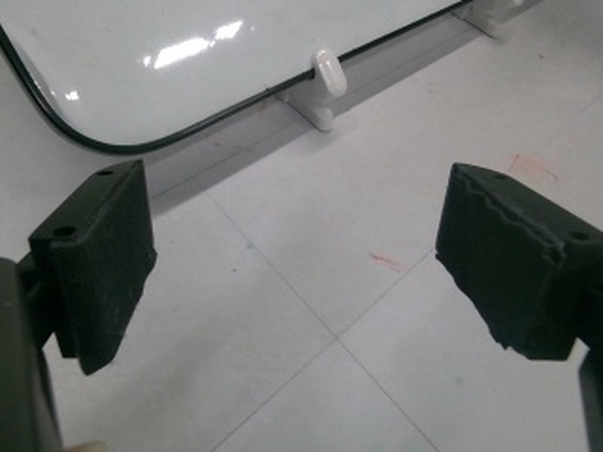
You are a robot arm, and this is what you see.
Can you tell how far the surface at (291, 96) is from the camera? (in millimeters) 211 millimeters.
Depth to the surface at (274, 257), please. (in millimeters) 166 millimeters.
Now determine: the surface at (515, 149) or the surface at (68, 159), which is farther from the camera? The surface at (515, 149).
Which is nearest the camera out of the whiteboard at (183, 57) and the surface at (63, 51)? The surface at (63, 51).
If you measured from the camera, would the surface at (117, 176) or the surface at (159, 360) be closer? The surface at (117, 176).
